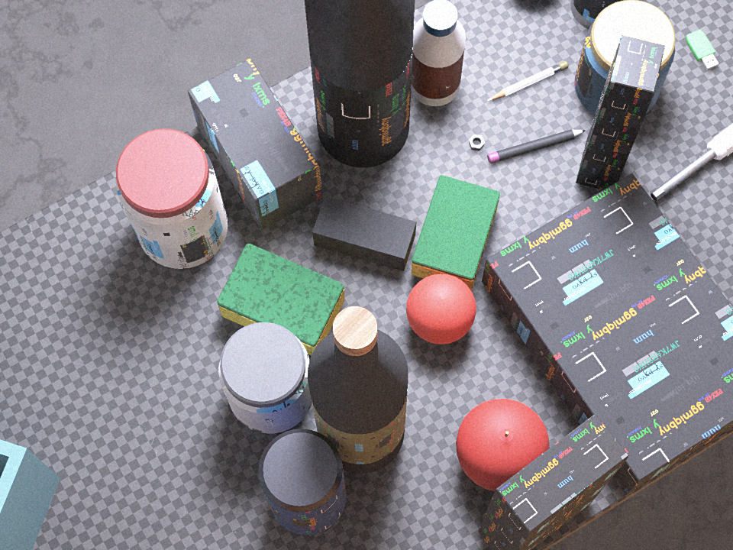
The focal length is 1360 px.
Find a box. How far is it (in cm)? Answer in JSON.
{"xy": [623, 325], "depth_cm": 116.0}
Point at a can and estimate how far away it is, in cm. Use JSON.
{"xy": [303, 481], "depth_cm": 105.4}
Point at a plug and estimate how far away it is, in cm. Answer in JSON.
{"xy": [702, 49], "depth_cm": 130.7}
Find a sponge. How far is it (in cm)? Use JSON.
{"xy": [281, 296], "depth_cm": 119.4}
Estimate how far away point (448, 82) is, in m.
1.258
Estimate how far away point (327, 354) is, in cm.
98.2
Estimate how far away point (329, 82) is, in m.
1.135
